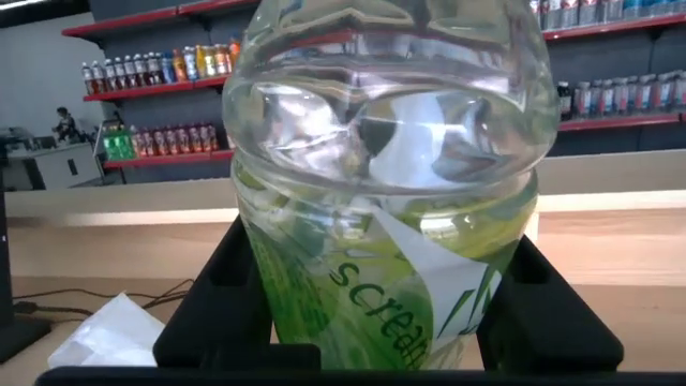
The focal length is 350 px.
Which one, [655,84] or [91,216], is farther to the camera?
[655,84]

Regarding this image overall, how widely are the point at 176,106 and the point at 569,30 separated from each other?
1.977 m

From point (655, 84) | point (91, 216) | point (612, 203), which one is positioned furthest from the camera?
point (655, 84)

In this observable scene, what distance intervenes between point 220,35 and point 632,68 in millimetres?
2028

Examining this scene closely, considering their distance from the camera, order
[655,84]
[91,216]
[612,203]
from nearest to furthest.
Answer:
[612,203]
[91,216]
[655,84]

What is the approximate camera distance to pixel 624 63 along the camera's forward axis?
1575 mm

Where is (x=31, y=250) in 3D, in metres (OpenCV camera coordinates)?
(-0.563, 0.100, 0.627)

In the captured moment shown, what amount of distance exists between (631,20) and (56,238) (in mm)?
1971

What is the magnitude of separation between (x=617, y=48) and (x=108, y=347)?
2059 mm

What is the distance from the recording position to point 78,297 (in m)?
0.567

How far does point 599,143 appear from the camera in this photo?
65.54 inches

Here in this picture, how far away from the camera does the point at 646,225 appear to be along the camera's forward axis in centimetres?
38.7

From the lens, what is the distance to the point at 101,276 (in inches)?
24.52

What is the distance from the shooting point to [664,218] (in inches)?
15.04

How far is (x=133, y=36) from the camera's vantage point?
1.960 meters

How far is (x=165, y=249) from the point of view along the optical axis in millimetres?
568

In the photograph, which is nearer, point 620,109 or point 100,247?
point 100,247

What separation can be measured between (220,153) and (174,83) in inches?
16.58

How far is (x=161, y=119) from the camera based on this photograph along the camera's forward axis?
2034mm

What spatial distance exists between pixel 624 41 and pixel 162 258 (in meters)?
1.981

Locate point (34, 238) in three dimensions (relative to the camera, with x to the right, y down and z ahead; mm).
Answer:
(-550, 78, 619)

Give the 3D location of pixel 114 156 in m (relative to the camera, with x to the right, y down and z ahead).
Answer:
(-1.226, -0.208, 1.859)
